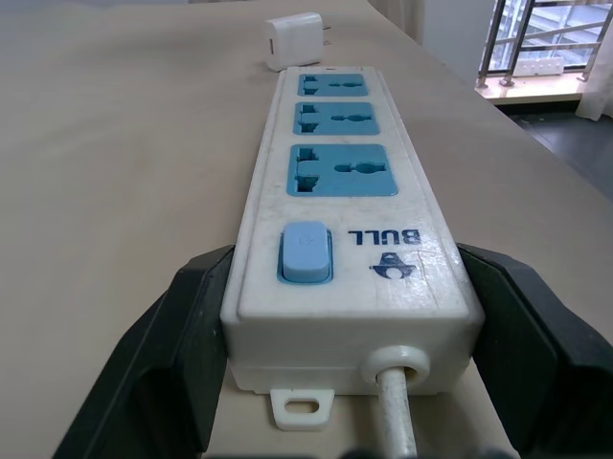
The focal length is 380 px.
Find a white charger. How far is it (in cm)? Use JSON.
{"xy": [294, 37], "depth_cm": 28.7}
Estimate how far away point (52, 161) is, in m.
0.19
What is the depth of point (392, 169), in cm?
12.2
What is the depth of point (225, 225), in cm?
14.3
